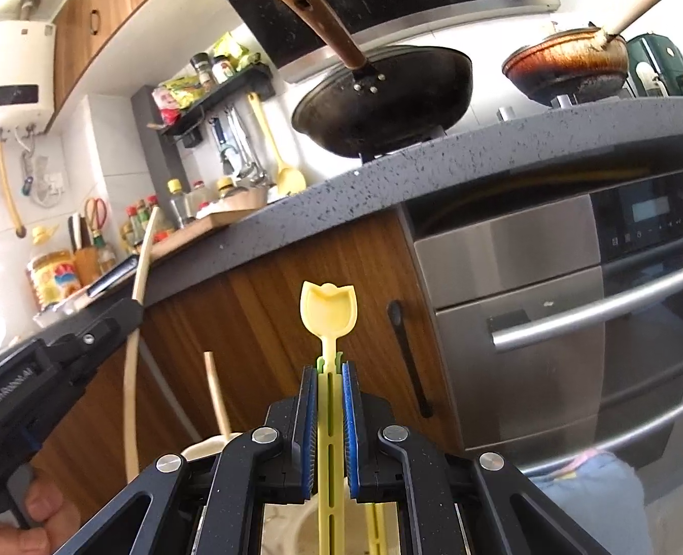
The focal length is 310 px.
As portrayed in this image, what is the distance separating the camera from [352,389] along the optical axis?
9.8 centimetres

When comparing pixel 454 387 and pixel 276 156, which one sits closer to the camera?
pixel 454 387

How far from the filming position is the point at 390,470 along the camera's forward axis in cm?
6.8

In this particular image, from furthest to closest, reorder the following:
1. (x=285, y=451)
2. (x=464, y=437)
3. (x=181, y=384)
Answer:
(x=181, y=384) → (x=464, y=437) → (x=285, y=451)

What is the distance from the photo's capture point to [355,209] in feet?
0.91

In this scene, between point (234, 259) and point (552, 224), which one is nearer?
point (552, 224)

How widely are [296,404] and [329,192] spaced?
8.66 inches

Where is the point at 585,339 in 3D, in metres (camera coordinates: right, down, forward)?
(0.279, 0.065, 0.270)

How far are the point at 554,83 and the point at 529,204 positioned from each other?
15.00 inches

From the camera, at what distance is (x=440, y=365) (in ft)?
1.08

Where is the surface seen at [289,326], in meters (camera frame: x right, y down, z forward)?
(-0.061, 0.059, 0.366)

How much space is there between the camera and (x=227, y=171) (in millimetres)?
887

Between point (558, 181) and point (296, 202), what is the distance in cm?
29.1

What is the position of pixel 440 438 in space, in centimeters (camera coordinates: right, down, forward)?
(13.1, 20.7, 35.3)

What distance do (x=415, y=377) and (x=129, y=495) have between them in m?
0.31

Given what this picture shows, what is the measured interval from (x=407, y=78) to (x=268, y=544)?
1.699 feet

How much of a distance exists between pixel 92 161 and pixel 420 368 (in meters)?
1.09

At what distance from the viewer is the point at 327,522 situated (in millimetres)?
92

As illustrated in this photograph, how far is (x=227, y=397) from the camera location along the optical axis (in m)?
0.44

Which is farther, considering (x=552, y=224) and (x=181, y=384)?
(x=181, y=384)

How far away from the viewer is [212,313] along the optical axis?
0.39m

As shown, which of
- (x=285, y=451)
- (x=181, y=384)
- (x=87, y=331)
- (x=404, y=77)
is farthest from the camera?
(x=181, y=384)

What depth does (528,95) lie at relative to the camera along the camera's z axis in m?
0.51
